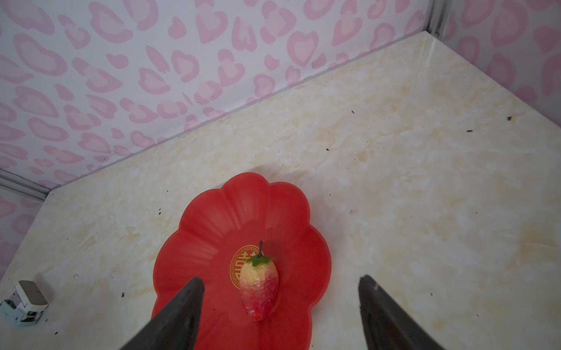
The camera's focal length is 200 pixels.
(1) For alignment with the strawberry at (259, 291), how much vertical motion in the tool frame does the gripper need in centimeters? Reply in plain English.
Solution: Seen from the wrist camera, the strawberry at (259, 291) sits off the gripper axis vertically, at 13.6 centimetres down.
(2) Find the depth of the strawberry at (259, 291). In centimeters, please. Reply in plain English.
Solution: In camera coordinates, the strawberry at (259, 291) has a depth of 23.7 centimetres.
(3) The strawberry at (259, 291), left of the hand or right of it? Reply in plain English.
Solution: To grasp the strawberry at (259, 291), the jaws have to slide left.
